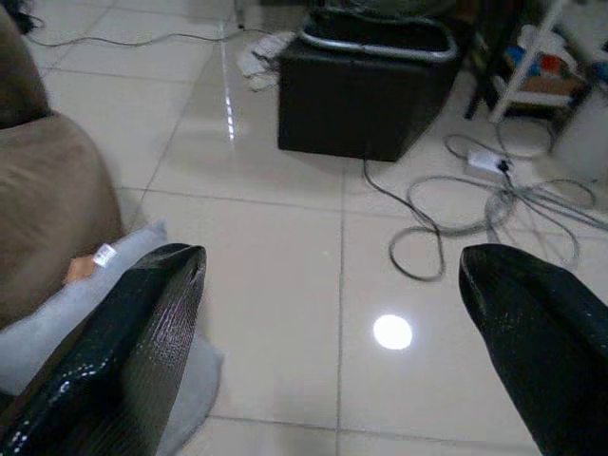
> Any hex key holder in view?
No
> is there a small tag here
Yes
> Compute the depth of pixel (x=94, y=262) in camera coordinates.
That's 19.4 inches.
